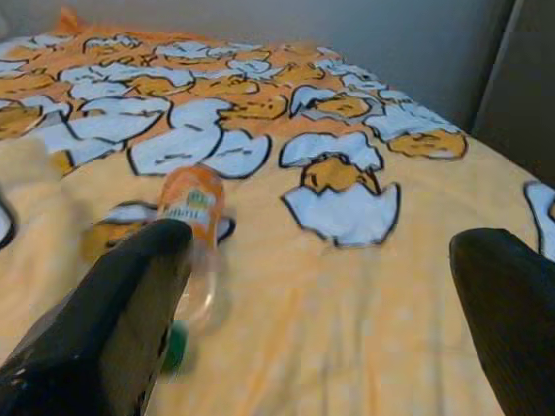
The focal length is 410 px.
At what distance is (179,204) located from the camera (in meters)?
0.326

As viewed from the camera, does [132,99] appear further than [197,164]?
Yes

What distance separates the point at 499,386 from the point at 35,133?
576 mm

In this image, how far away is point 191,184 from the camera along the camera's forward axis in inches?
13.57

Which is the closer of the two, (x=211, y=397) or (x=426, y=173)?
(x=211, y=397)

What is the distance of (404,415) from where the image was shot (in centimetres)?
23.8

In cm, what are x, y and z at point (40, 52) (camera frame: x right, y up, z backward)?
(-52.5, 34.5, -90.6)

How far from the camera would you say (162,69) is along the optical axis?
2.795ft

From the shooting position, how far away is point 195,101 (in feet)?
2.208

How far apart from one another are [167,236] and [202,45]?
43.30 inches

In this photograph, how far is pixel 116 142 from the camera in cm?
51.3

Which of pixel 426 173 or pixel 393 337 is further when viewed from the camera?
pixel 426 173

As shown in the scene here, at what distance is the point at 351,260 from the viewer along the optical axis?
0.341 m

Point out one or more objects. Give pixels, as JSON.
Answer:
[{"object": "clear plastic bottle", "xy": [198, 197]}]

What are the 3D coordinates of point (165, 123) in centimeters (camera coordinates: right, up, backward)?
(-15.9, 12.0, -57.9)

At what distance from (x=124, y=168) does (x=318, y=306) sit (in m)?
0.276

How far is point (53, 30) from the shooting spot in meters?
1.150

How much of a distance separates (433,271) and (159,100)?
525 millimetres
